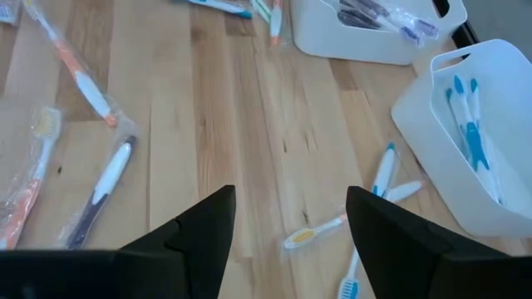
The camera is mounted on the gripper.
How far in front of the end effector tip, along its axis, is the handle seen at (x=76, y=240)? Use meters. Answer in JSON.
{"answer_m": 0.085}
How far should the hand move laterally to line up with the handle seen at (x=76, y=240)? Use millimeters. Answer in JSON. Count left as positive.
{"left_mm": 166}
